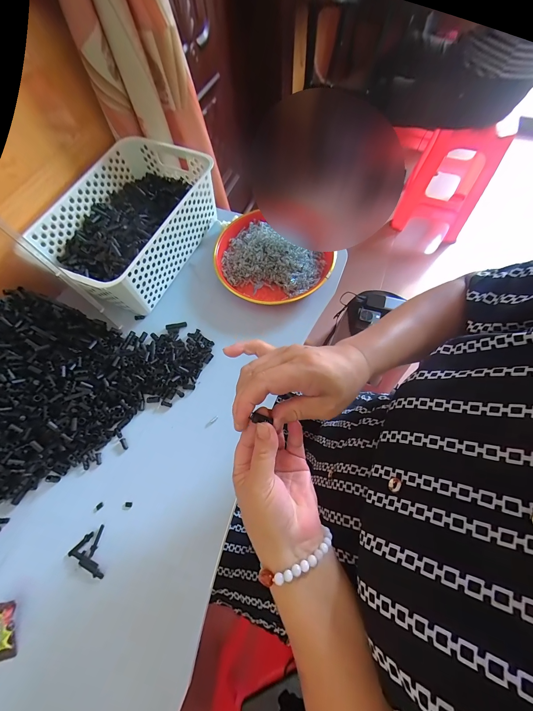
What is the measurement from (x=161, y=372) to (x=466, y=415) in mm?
387

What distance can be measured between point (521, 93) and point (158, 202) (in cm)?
140.8

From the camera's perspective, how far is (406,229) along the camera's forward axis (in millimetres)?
1443

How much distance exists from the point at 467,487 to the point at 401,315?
0.198 m

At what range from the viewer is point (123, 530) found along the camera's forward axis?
34.5 centimetres

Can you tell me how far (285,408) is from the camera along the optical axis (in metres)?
0.235

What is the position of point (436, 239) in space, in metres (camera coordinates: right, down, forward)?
(0.936, -0.636, 1.463)

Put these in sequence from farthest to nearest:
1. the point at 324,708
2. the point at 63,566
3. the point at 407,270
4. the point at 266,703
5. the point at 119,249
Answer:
the point at 407,270, the point at 266,703, the point at 119,249, the point at 63,566, the point at 324,708

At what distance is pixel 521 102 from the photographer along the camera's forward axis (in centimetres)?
100.6

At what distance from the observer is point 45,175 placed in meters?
0.477

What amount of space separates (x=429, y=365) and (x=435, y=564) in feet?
0.524

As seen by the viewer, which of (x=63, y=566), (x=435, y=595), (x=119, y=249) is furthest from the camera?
(x=119, y=249)

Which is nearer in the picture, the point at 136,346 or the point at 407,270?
the point at 136,346

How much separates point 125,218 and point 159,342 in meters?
0.232

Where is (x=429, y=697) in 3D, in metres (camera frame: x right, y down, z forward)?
(0.091, 0.190, 0.148)

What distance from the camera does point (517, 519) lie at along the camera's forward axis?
0.524 ft

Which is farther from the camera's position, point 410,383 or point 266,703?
point 266,703

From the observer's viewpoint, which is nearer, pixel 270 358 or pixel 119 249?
pixel 270 358

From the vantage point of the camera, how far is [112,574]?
1.067 ft

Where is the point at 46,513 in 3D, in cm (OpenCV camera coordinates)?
(-29.5, 21.2, 35.5)

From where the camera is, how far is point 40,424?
378mm

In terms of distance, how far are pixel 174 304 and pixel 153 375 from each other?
14.2cm

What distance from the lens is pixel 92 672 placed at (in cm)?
28.7
